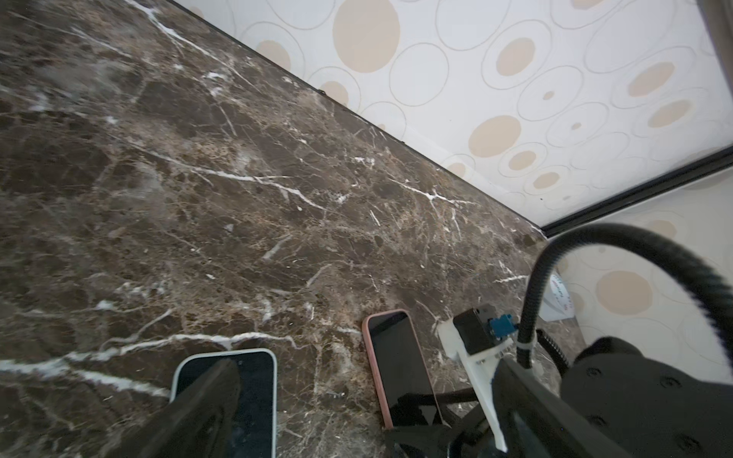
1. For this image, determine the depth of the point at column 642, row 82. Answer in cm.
45.2 cm.
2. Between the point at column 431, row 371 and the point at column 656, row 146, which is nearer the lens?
The point at column 431, row 371.
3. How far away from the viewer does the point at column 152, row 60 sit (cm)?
28.7 cm.
